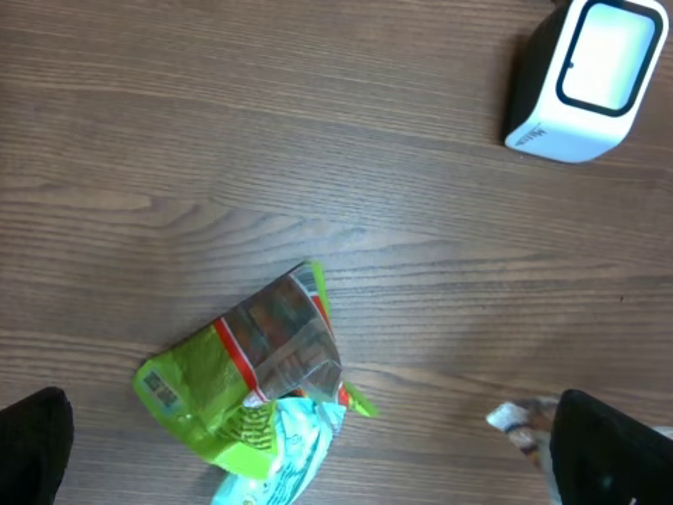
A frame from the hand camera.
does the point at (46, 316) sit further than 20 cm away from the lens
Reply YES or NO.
YES.
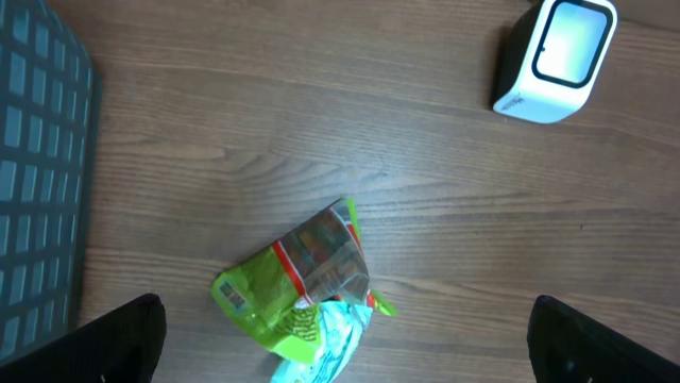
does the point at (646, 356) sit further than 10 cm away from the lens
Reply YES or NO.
NO.
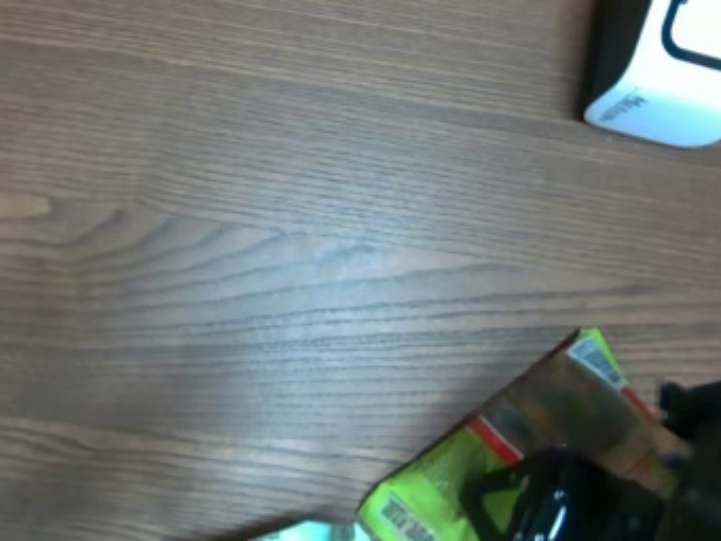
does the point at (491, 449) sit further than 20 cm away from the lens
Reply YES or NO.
YES.
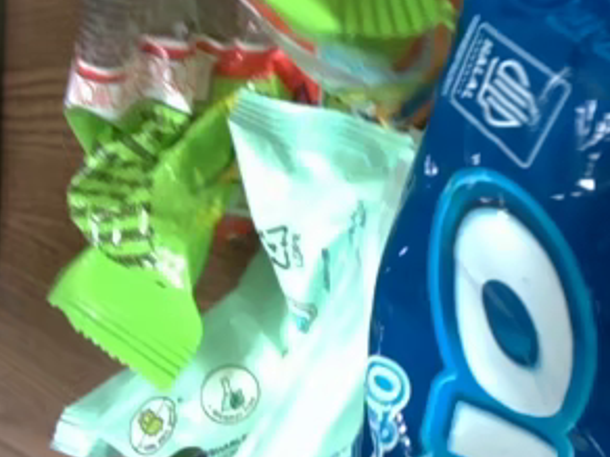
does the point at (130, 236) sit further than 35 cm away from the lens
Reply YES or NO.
NO.
